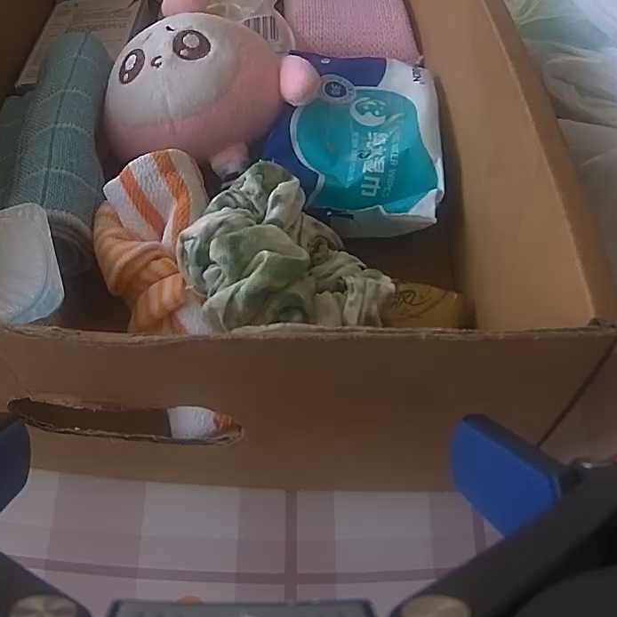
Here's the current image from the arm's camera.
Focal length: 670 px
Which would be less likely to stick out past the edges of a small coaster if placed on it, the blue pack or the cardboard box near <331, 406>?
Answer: The blue pack
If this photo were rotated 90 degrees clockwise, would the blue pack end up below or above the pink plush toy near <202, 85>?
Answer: Below
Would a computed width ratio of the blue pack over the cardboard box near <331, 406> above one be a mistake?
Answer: Yes
